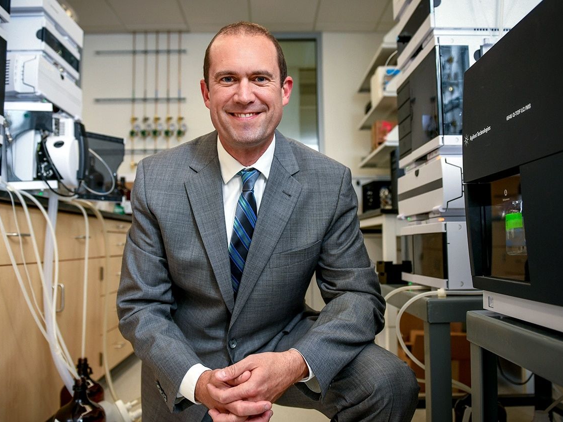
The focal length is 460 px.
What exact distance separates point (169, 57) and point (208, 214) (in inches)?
141

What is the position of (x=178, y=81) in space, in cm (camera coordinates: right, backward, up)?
(-96, -424, 121)

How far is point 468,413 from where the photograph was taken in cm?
131

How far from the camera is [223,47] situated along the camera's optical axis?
1.11 m

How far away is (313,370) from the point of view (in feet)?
3.10

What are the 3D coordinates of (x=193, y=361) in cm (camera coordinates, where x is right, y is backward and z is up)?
(-18, -96, -31)

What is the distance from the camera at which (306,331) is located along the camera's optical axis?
1152 millimetres

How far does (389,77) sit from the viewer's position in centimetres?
333

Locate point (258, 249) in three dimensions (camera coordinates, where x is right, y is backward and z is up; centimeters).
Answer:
(-5, -107, -9)

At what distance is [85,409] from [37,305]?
1.11ft

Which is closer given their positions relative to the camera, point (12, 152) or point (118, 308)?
point (118, 308)

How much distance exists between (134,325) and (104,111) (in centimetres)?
367

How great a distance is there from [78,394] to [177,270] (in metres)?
0.56

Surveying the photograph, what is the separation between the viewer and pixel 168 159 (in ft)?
3.85

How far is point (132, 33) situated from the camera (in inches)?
168

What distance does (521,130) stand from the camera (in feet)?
2.25

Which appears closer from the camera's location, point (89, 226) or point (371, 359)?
point (371, 359)

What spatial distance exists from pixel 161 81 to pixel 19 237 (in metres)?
3.20

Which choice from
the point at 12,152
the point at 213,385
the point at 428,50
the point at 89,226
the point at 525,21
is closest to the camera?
the point at 525,21

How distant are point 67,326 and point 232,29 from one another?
4.09 ft

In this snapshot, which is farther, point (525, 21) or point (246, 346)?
point (246, 346)

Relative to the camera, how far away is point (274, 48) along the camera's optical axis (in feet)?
3.78

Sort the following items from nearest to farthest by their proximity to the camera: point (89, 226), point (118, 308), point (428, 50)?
point (118, 308), point (428, 50), point (89, 226)
